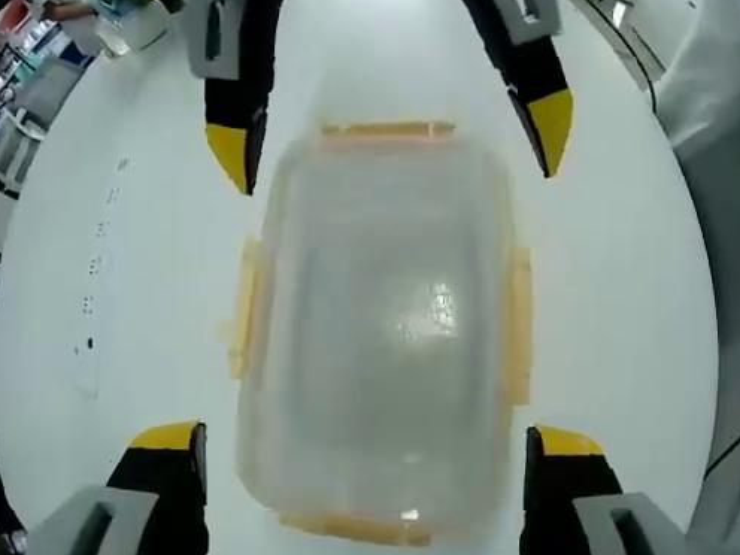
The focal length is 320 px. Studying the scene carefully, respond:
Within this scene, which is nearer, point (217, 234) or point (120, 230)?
point (217, 234)

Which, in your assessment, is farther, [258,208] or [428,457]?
[258,208]

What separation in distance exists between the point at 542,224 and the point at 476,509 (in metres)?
0.189

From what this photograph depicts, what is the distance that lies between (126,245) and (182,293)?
4.22 inches

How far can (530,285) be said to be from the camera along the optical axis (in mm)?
179

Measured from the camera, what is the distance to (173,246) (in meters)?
0.228

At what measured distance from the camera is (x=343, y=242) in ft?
0.671

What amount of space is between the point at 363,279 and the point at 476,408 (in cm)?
10.4

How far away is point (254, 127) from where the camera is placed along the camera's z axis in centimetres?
10.8

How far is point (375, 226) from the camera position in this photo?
205mm

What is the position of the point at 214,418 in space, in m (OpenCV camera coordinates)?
(-0.109, 0.098, 0.186)

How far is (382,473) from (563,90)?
0.209 metres

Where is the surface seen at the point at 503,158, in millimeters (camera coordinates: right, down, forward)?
(97, -87, 205)

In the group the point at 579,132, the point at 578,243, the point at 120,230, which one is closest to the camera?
the point at 578,243

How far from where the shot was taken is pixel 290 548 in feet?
0.501

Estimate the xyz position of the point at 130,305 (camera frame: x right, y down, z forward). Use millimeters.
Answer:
(-214, 24, 222)

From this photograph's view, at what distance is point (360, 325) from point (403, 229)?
67 millimetres

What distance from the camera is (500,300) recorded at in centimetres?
18.0

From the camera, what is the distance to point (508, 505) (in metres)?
0.144

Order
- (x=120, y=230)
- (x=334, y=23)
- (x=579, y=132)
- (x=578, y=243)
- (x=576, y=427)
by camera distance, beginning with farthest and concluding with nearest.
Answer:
(x=334, y=23), (x=120, y=230), (x=579, y=132), (x=578, y=243), (x=576, y=427)

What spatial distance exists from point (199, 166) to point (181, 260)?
0.092m

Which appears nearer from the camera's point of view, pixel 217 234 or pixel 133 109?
pixel 217 234

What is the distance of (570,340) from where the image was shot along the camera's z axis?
0.166 meters
